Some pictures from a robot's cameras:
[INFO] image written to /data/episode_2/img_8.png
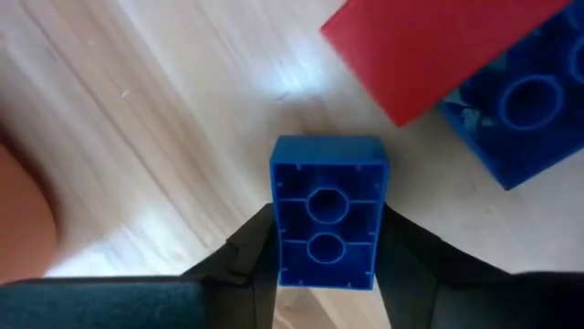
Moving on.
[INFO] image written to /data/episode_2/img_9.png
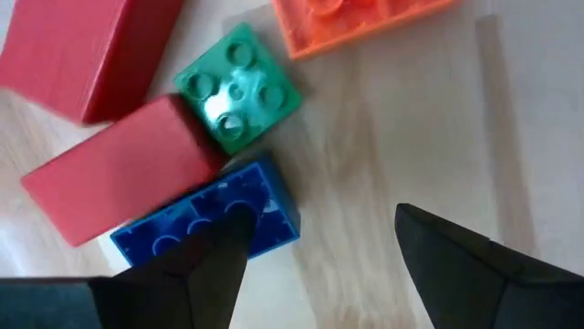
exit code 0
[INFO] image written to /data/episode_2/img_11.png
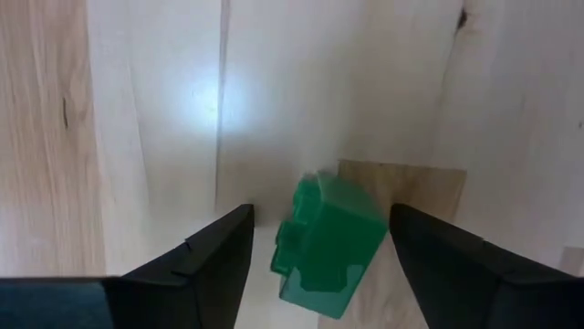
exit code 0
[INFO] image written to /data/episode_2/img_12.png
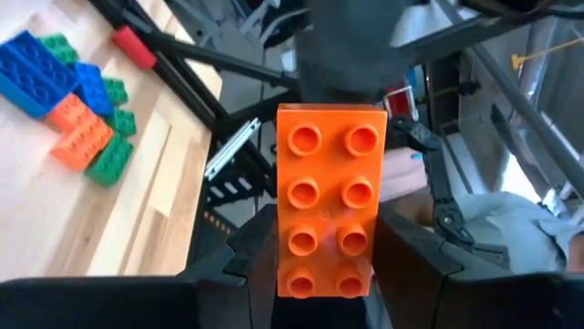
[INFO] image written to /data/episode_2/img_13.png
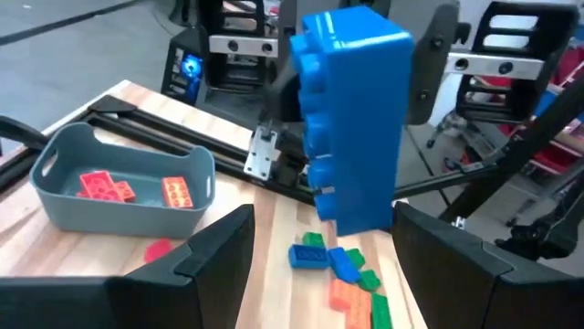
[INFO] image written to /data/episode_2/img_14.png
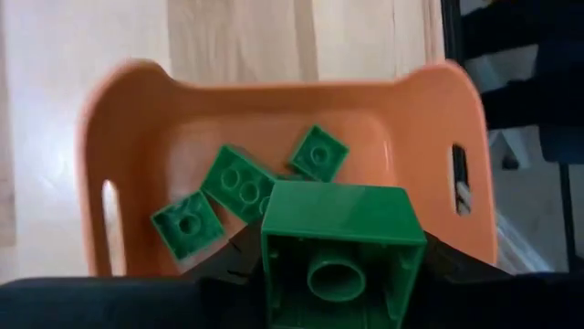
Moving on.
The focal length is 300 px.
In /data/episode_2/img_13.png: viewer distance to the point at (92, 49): 233.2 cm
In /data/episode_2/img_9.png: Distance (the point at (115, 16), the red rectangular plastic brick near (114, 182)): 4.9 cm
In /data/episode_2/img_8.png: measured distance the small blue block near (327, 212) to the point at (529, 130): 5.4 cm
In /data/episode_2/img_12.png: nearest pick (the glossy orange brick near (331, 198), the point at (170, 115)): the glossy orange brick near (331, 198)
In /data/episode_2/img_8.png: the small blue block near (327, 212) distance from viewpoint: 8.8 cm
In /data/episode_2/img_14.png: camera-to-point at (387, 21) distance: 24.8 cm
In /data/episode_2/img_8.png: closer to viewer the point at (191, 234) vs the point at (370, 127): the point at (370, 127)
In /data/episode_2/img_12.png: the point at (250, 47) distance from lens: 249.3 cm
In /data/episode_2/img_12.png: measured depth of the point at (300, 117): 9.1 cm
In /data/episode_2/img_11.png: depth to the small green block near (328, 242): 8.6 cm
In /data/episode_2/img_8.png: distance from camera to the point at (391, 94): 6.4 cm
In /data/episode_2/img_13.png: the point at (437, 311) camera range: 7.8 cm
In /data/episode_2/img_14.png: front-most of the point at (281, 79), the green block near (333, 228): the green block near (333, 228)
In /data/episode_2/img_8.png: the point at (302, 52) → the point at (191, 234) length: 8.7 cm
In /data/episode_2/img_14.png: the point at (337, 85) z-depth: 17.6 cm
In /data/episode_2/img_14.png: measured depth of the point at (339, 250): 7.2 cm
